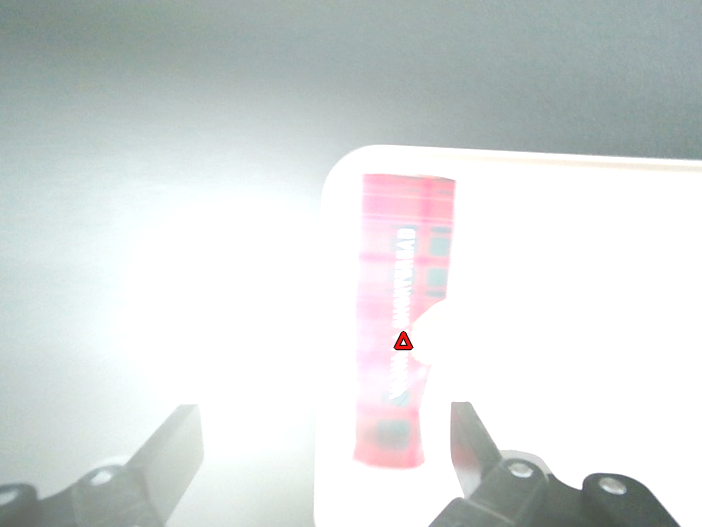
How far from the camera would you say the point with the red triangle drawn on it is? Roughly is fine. 7 inches
